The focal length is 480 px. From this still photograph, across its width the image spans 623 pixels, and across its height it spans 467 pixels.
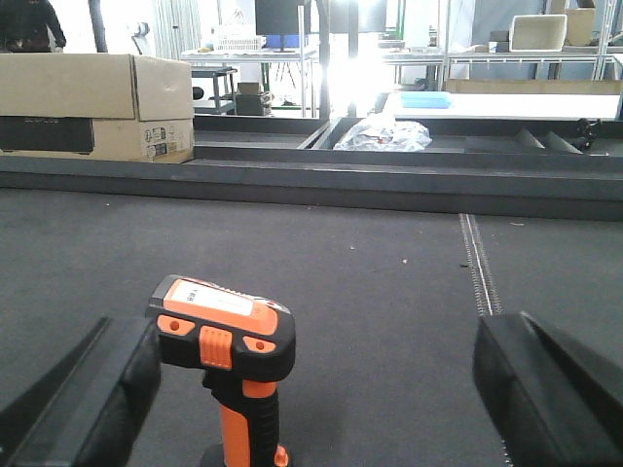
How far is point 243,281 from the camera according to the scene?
2.353 ft

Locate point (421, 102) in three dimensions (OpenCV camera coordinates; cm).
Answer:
(52.4, -53.8, 226.8)

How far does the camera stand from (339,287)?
2.283 feet

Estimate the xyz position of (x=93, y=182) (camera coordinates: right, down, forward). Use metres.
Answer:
(-0.480, -0.078, 1.081)

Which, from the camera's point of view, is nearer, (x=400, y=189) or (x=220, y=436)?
(x=220, y=436)

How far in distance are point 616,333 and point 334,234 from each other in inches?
17.31

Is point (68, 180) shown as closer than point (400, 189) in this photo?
No

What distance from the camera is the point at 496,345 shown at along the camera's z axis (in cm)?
10.0

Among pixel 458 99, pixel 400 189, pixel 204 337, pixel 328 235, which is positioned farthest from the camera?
pixel 458 99

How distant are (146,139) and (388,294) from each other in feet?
2.226

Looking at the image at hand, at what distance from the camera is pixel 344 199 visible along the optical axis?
97.3 cm

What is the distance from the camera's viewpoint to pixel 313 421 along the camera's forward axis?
18.52 inches

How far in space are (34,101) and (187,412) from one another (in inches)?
34.70

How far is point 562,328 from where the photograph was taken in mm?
594

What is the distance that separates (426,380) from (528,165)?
30.21 inches

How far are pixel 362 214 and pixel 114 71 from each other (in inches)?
23.19

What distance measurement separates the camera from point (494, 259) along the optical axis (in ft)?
2.488

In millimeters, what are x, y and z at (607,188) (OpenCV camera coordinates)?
(524, -51, 858)

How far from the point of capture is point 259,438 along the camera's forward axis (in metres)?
0.378

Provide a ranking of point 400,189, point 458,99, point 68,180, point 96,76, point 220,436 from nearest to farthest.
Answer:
point 220,436 < point 400,189 < point 96,76 < point 68,180 < point 458,99

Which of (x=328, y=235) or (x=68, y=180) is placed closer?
(x=328, y=235)

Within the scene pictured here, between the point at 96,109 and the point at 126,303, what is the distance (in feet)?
1.795

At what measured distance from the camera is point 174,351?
12.65 inches
